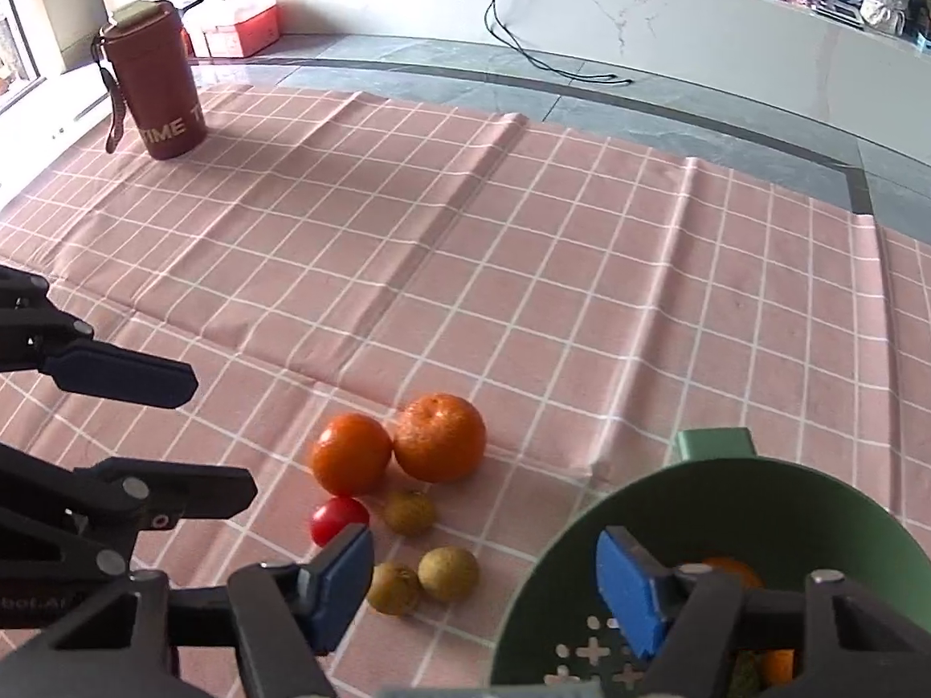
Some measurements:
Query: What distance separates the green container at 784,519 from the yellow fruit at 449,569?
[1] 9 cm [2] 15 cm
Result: 2
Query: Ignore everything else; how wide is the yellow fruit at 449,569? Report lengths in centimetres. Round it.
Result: 3 cm
